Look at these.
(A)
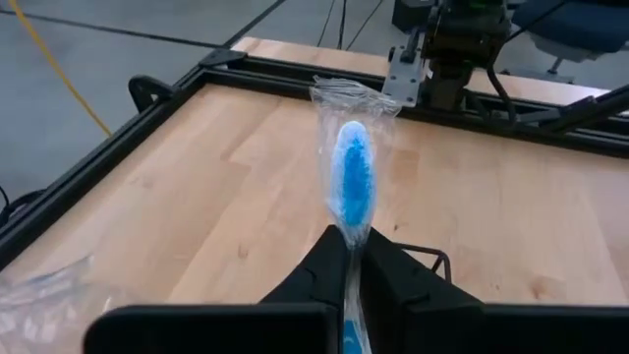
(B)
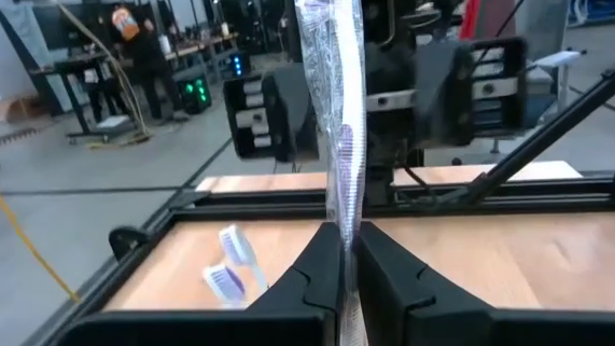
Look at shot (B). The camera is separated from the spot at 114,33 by 396.3 cm.
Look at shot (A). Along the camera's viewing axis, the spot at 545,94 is 45.1 cm out.
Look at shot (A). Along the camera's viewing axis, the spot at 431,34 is 35.7 cm out.
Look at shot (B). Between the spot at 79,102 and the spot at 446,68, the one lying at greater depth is the spot at 79,102.
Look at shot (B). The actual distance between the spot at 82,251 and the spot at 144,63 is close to 277.3 cm.
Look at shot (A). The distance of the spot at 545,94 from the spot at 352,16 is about 270.8 cm.
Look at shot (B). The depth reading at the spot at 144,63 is 414.3 cm.
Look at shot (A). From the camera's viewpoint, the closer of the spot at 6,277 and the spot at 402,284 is the spot at 402,284.
